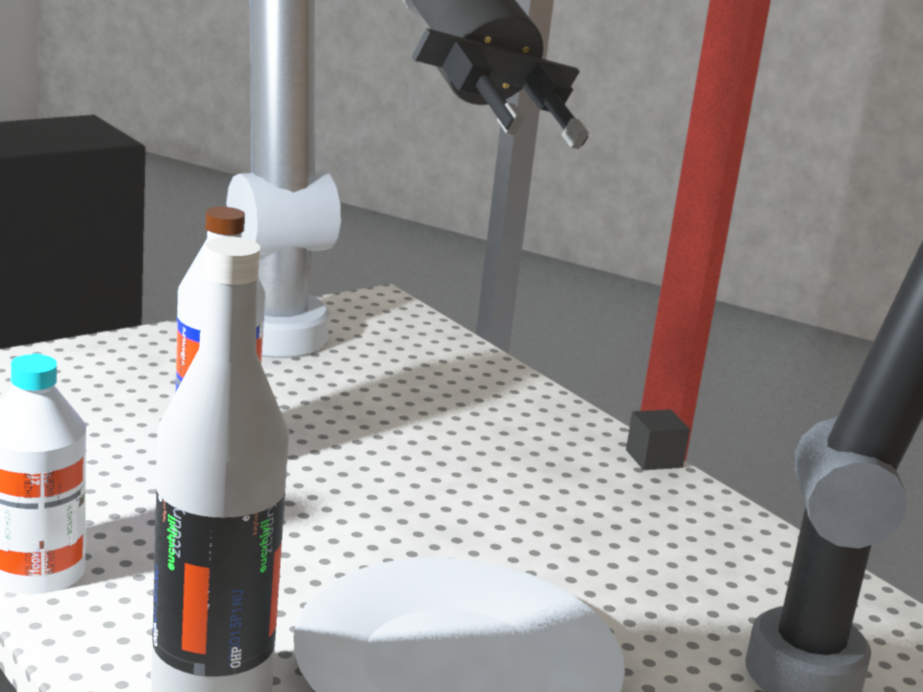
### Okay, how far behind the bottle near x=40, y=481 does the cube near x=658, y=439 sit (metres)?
Roughly 0.29 meters farther from the camera.

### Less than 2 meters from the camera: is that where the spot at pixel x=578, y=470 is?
Yes.

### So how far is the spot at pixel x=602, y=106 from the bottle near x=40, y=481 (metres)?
About 3.49 meters, straight-line.

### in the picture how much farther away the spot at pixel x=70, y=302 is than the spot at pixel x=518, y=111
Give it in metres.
I'd say 2.10 meters.

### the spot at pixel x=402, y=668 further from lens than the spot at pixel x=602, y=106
No.

